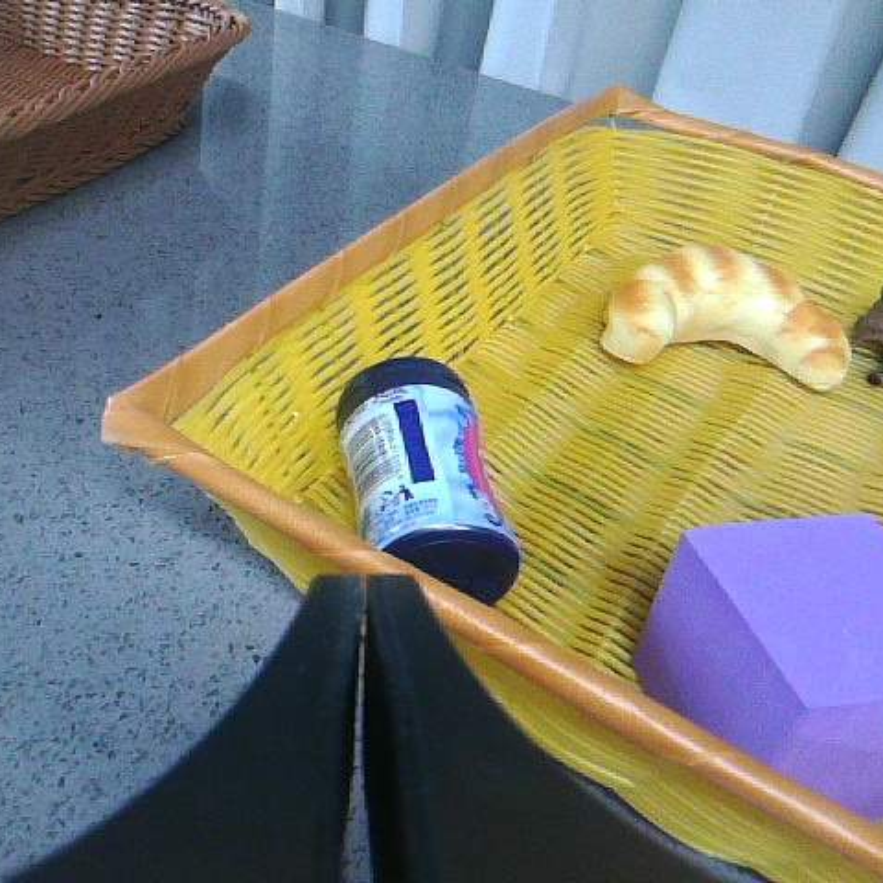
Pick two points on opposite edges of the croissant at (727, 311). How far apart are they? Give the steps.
Real span ≈ 10.3 cm
Opposite edges: (613, 295), (841, 328)
Span in pixels = √((841 - 613)² + (328 - 295)²) = 230 px
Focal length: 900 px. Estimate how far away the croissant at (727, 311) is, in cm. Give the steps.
Depth = focal length × real span / span in pixels = 900 × 10.3 / 230 = 40.3 cm
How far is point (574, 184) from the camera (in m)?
0.465
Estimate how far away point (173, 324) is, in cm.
40.9
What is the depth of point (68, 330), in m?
0.396
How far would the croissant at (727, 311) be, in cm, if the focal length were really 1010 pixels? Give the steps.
Depth = focal length × real span / span in pixels = 1010 × 10.3 / 230 = 45.2 cm
